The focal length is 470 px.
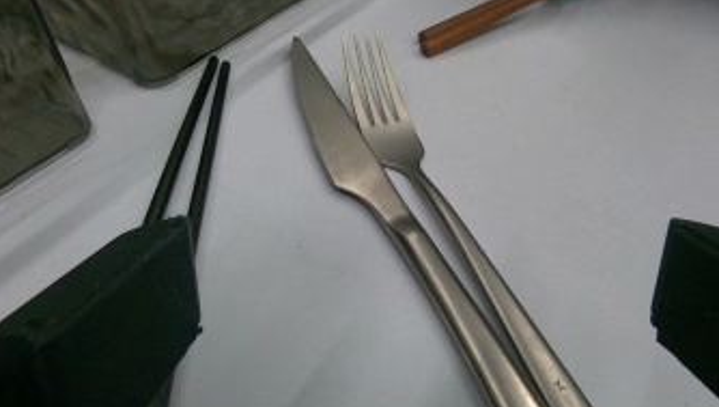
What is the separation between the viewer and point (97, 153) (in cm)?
18.4

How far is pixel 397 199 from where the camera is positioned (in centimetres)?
17.3

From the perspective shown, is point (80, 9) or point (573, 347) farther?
point (80, 9)

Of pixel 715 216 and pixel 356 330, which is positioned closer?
pixel 356 330

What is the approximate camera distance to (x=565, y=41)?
26.8cm

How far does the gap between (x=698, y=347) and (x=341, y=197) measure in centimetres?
12.5

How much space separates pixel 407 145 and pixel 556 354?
98 millimetres

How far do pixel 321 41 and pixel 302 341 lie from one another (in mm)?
164

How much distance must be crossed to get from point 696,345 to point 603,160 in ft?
0.486

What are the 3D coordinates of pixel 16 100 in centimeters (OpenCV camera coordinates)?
(-11.2, -3.4, 15.7)

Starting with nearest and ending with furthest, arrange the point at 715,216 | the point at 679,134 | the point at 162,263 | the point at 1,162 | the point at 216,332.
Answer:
the point at 162,263
the point at 216,332
the point at 1,162
the point at 715,216
the point at 679,134

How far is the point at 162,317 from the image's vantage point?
0.243 feet

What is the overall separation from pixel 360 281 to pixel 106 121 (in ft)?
0.412

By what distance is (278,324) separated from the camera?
145mm

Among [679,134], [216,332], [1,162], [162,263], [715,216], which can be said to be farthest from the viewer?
[679,134]

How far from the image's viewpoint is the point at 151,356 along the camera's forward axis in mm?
72

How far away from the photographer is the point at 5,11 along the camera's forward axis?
0.144m

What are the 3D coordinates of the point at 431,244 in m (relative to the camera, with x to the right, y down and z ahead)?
(0.025, 0.014, 0.160)

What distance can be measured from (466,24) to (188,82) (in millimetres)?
146

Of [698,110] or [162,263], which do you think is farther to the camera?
[698,110]

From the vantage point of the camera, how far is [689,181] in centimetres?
20.0

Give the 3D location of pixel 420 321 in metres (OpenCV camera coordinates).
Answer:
(0.020, 0.038, 0.148)

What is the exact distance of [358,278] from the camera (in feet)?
0.513
